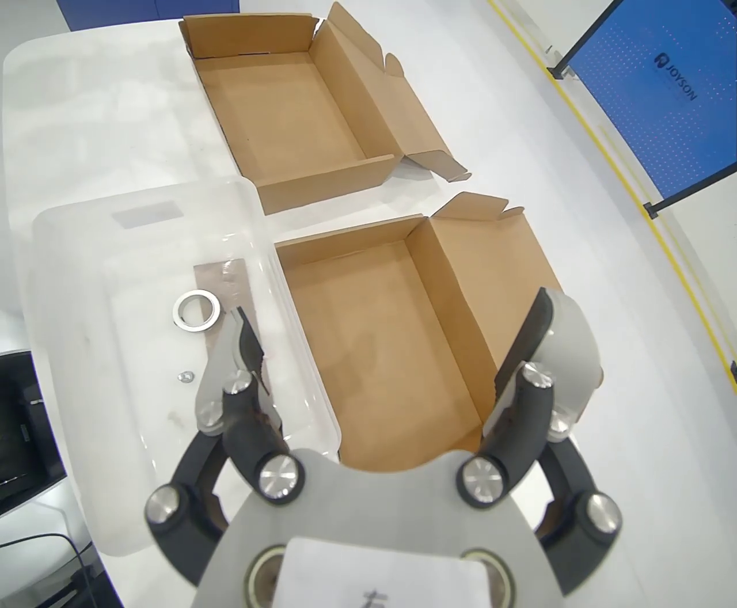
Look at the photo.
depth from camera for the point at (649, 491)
About 134.2 cm from the camera.
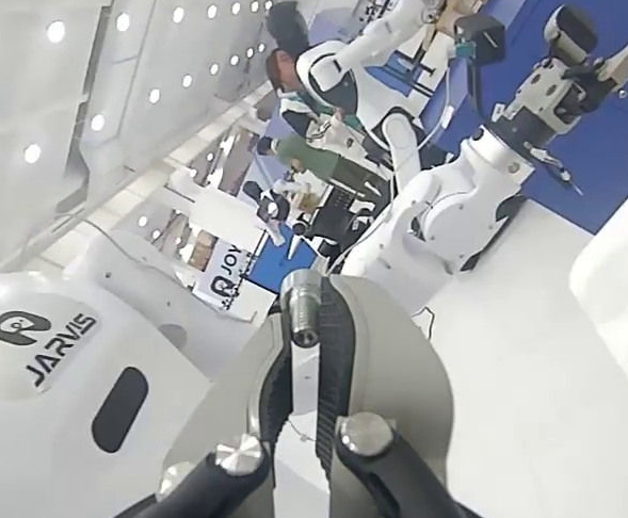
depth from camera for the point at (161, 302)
About 54.8 cm from the camera.
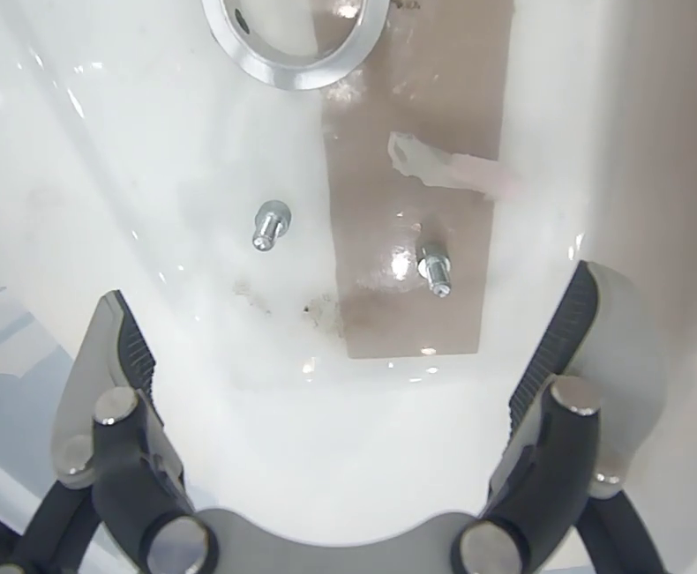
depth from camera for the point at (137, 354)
About 10.5 cm from the camera.
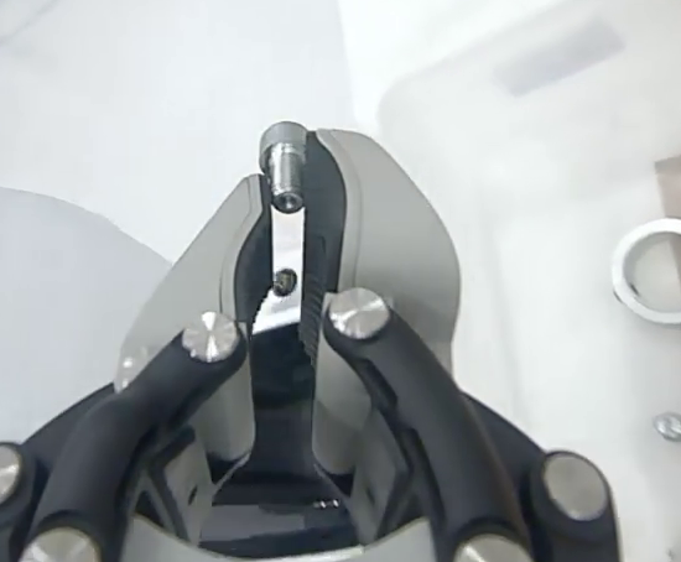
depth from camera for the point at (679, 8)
About 26.8 cm from the camera.
